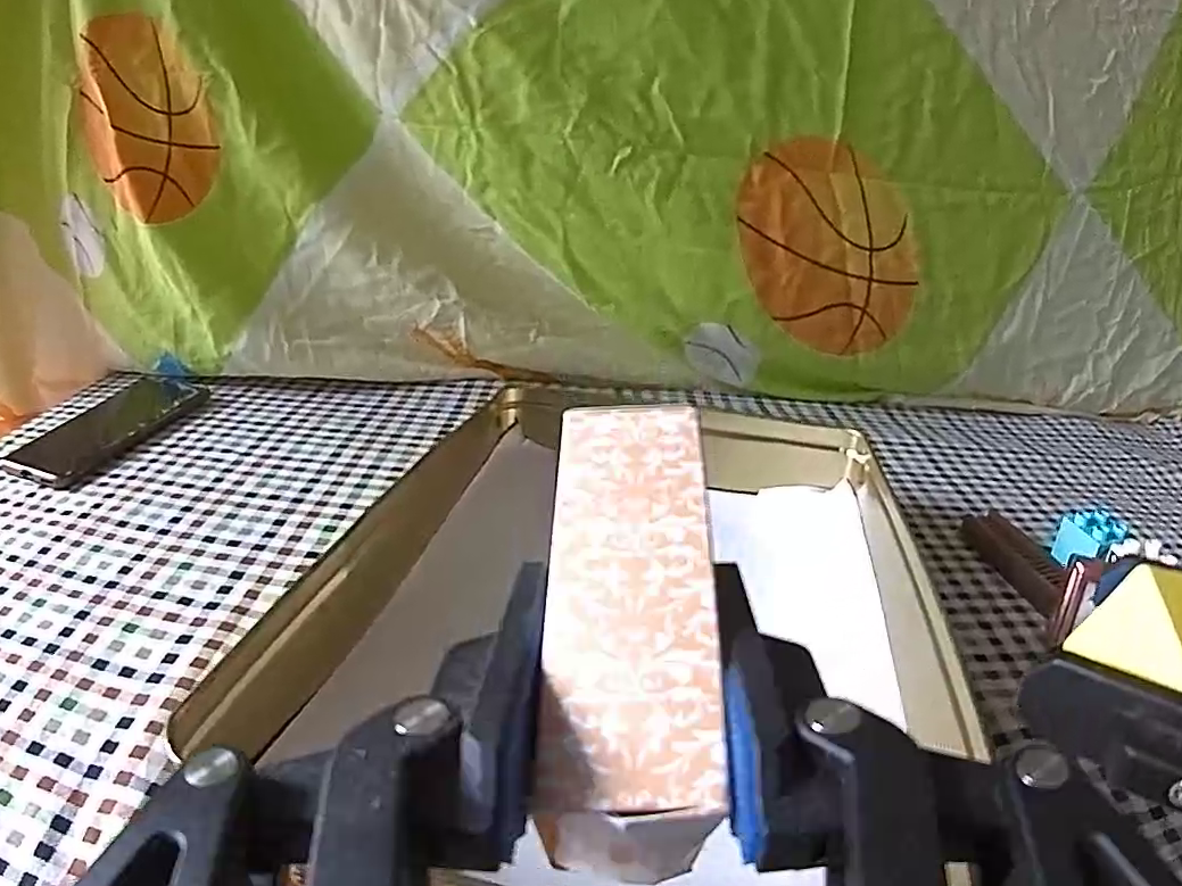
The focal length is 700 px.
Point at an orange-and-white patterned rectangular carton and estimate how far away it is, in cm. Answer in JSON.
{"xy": [636, 601], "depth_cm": 9.9}
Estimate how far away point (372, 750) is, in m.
0.071
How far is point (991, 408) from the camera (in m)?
0.559
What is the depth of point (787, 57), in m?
0.431
